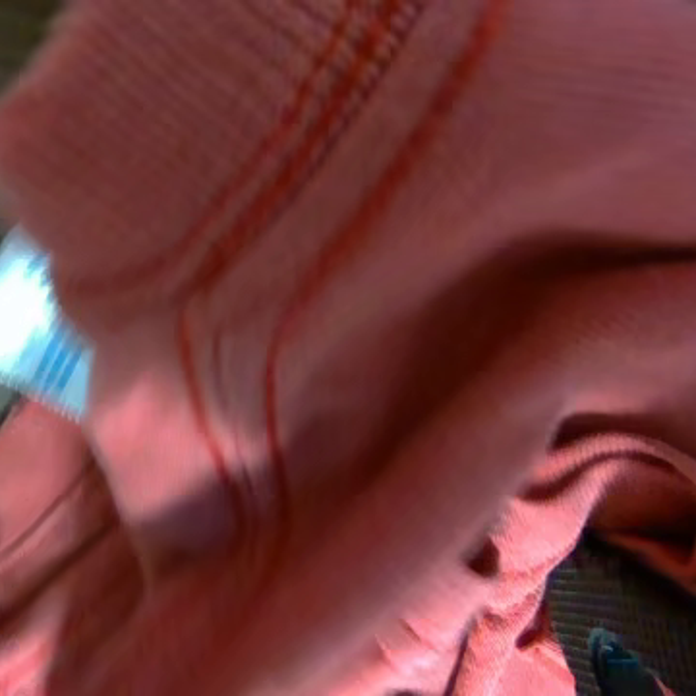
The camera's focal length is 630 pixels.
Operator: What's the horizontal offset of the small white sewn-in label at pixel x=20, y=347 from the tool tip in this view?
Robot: Approximately 1.2 in to the left.
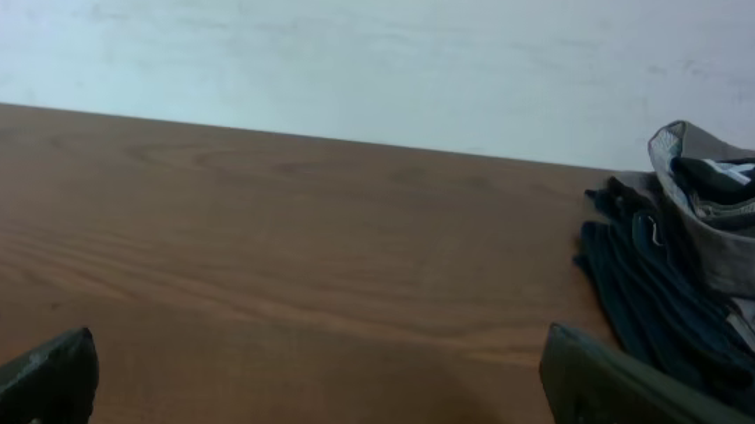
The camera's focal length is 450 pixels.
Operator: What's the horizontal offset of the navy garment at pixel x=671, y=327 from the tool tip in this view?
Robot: Approximately 9.3 in to the right.
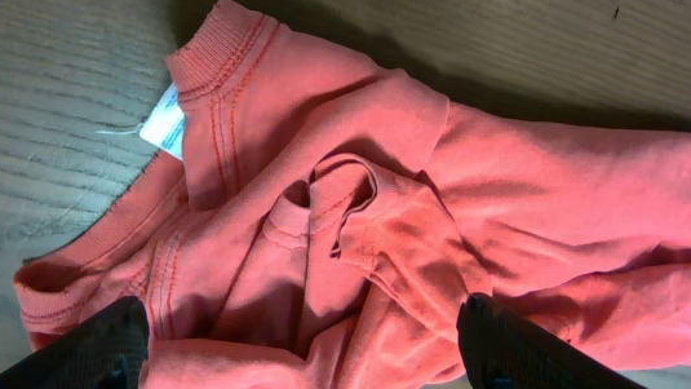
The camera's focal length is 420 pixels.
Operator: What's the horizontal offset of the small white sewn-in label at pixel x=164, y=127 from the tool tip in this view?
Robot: Approximately 2.2 in to the left.
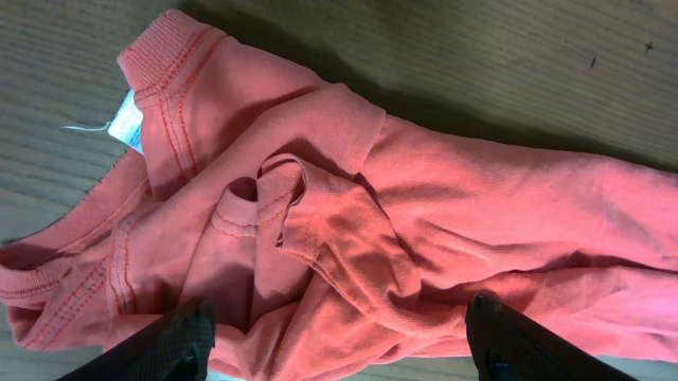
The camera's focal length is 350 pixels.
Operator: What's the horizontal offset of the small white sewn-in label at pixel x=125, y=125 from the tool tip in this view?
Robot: Approximately 3.9 in to the left.
